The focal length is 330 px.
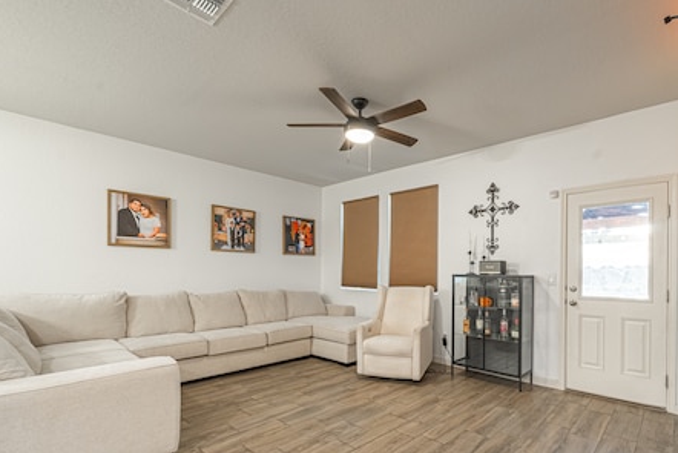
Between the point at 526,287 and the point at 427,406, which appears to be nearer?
the point at 427,406

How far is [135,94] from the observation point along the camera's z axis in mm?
3379

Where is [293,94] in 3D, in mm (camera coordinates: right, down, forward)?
(-332, -1090, 3122)

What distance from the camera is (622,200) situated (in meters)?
2.84

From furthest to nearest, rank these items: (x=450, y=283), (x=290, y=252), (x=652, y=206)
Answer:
1. (x=290, y=252)
2. (x=450, y=283)
3. (x=652, y=206)

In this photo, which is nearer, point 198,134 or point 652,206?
point 652,206

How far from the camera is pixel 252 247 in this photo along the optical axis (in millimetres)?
5389

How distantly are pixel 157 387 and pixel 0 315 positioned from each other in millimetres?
2013

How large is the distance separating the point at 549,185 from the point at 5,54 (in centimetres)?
468

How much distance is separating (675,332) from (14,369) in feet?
15.3

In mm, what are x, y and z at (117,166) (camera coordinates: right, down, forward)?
(-2492, -629, 4454)

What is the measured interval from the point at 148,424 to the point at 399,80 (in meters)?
2.94

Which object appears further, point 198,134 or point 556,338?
point 198,134

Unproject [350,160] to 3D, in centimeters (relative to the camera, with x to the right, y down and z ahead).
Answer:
(23, -85, 474)

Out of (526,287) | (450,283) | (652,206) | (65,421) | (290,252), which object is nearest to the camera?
(65,421)

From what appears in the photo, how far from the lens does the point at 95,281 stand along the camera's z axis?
13.8ft

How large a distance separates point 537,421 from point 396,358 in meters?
1.49

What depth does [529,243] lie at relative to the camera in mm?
3448

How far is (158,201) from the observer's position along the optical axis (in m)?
4.67

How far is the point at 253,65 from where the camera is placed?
9.05ft

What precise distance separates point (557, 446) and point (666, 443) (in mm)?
808

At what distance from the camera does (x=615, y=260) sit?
2.82 m

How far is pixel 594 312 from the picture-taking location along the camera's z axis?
2874 mm
